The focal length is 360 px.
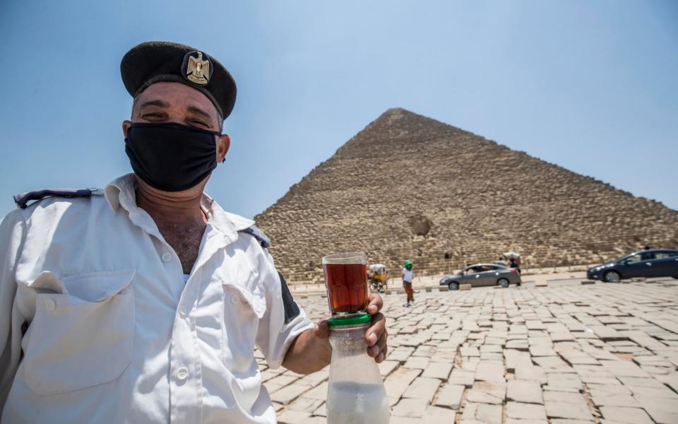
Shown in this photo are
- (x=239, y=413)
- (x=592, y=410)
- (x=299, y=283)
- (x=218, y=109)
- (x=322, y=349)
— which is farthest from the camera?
(x=299, y=283)

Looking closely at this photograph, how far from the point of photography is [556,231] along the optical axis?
39000mm

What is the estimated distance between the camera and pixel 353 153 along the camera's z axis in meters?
60.4

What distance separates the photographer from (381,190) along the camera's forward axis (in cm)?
5250

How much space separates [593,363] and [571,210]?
4600cm

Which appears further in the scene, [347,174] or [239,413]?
[347,174]

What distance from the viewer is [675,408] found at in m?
2.63

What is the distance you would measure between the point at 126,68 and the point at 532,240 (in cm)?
4251

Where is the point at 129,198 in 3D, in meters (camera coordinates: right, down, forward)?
(-0.81, -0.05, 1.40)

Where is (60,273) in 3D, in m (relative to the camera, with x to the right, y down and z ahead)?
(-0.88, 0.19, 1.15)

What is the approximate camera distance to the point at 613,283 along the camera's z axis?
12.5 m

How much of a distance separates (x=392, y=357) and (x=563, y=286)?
35.8 ft

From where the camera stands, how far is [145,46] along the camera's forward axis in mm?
1615

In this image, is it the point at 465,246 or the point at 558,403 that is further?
the point at 465,246

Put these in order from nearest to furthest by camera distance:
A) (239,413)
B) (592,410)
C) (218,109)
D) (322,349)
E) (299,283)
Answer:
(239,413)
(322,349)
(218,109)
(592,410)
(299,283)

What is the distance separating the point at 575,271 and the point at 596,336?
23.3 m

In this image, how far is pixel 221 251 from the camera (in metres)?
1.49

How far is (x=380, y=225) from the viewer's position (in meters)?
46.0

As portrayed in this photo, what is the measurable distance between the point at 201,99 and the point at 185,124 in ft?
0.43

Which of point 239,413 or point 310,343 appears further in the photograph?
point 310,343

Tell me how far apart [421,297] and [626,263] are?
7.84 metres

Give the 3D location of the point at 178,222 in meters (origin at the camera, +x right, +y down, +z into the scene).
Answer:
(-0.70, 0.05, 1.57)

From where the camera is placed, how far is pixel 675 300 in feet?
24.3
